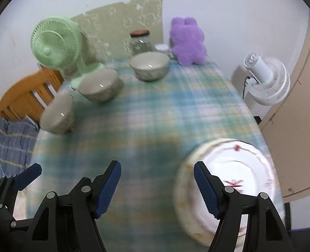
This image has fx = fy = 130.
Give me the range from the camera to pixel (222, 137). 27.9 cm
The top plate seen at (248, 170) is how far from the camera? 19.9 cm
For pixel (156, 181) and pixel (202, 94), whose distance to the camera is larger? pixel (202, 94)
Depth to pixel (115, 31), please. 42.9 cm
Is pixel (64, 139) nearer to the camera than pixel (122, 169), or the other way round? pixel (122, 169)
